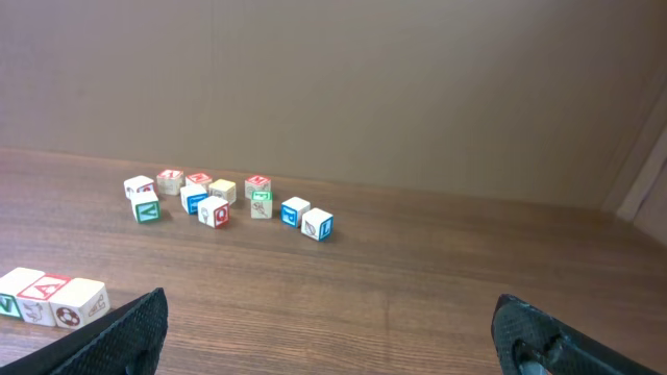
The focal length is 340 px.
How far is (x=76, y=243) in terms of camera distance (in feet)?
1.326

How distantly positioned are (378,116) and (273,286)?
0.346m

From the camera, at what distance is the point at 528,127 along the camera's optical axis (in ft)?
1.899

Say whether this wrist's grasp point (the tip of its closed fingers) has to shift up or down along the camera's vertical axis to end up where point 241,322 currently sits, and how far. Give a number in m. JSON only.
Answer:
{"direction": "down", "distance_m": 0.096}

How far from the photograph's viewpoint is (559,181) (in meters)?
0.620

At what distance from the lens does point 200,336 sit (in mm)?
303

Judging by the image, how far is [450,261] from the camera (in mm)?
444

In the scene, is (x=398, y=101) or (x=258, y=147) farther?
(x=258, y=147)

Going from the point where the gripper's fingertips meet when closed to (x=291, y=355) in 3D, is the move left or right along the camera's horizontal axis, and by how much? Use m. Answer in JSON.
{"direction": "left", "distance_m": 0.034}

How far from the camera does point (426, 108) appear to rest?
573mm

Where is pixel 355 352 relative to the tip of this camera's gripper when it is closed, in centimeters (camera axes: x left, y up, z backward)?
(-2.4, -11.5, -20.9)

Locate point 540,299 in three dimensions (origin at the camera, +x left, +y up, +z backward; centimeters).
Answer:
(-24.7, -13.3, -39.3)

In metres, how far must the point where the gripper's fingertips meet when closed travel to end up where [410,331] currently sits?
0.272

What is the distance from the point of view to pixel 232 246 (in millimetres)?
429

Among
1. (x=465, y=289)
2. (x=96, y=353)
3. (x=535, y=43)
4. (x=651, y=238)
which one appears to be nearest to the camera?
(x=96, y=353)

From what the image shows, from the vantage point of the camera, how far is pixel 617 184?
0.618 m

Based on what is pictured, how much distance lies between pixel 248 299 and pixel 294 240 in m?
0.119

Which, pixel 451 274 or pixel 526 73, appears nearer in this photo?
pixel 451 274

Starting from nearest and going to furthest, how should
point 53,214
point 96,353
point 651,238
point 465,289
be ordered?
point 96,353 < point 465,289 < point 53,214 < point 651,238

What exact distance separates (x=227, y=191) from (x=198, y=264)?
14.3 cm

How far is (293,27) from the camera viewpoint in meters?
0.528

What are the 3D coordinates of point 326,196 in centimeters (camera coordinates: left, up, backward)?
(0.6, -1.7, -57.9)

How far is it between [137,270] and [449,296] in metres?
0.352

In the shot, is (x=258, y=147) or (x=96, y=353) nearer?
(x=96, y=353)

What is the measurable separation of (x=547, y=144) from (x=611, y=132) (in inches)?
4.14

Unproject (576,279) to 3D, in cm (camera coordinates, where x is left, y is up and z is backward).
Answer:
(-32.2, -12.2, -43.6)

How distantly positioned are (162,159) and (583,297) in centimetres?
68.8
